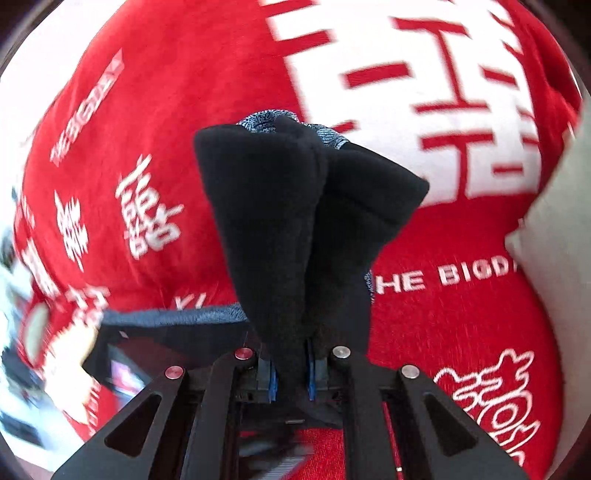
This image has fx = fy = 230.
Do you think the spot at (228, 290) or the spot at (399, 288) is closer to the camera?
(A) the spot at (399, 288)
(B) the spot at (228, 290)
(A) the spot at (399, 288)
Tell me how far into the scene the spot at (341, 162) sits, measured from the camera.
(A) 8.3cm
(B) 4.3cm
(A) 8.3cm
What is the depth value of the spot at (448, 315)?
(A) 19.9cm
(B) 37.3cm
(A) 19.9cm
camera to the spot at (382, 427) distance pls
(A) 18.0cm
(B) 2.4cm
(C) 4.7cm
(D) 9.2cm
(C) 4.7cm
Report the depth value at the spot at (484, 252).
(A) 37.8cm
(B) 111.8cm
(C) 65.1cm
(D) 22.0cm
(D) 22.0cm
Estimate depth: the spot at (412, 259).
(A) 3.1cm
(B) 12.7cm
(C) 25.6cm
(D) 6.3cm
(C) 25.6cm
